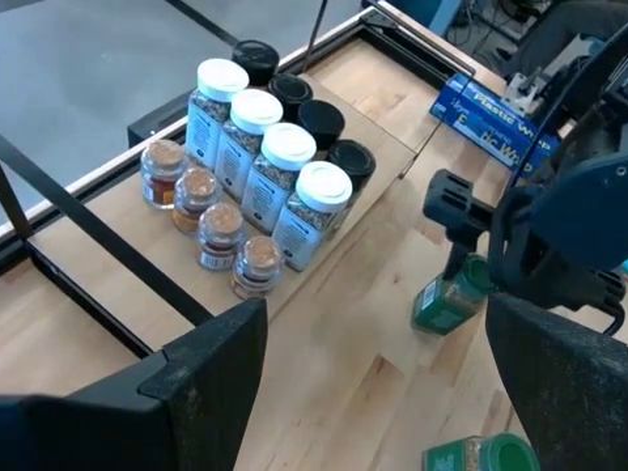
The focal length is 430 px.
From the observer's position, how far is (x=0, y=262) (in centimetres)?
38.1

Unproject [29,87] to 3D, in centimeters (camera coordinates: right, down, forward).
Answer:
(-104.5, -54.6, 159.8)

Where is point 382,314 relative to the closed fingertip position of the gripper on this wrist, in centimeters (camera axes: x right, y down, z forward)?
(6.2, 6.9, 36.3)

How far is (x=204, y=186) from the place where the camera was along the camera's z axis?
37.0 cm

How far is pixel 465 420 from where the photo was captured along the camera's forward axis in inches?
16.88

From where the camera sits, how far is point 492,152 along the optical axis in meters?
0.696

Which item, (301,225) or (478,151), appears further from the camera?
(478,151)

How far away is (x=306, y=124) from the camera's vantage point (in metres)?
0.374

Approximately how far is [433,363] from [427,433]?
7.5 centimetres

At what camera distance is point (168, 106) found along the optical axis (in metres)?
0.993

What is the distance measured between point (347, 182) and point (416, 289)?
21.0 centimetres

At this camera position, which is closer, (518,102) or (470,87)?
(470,87)

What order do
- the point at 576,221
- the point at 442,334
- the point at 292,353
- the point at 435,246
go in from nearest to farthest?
the point at 576,221, the point at 292,353, the point at 442,334, the point at 435,246

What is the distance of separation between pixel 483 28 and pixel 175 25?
6.915ft

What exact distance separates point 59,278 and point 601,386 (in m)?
0.403

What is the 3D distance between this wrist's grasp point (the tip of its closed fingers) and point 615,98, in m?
0.226

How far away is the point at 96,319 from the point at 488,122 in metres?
0.615

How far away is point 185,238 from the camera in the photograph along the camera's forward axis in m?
0.404

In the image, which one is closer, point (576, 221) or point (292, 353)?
point (576, 221)

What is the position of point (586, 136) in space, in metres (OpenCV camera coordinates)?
(0.167, -0.061, 0.250)

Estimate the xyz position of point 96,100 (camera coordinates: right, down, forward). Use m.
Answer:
(-0.830, -0.517, 1.651)

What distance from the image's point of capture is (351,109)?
576 millimetres

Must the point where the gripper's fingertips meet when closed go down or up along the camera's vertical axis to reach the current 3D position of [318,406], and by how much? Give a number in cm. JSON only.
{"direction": "down", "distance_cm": 14.1}

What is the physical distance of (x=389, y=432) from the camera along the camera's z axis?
40.1cm

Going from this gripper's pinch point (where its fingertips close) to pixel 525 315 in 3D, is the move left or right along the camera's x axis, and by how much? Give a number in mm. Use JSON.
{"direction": "right", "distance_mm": 29}

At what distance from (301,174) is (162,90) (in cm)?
164.7

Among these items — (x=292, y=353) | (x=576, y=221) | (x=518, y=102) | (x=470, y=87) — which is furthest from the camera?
(x=518, y=102)
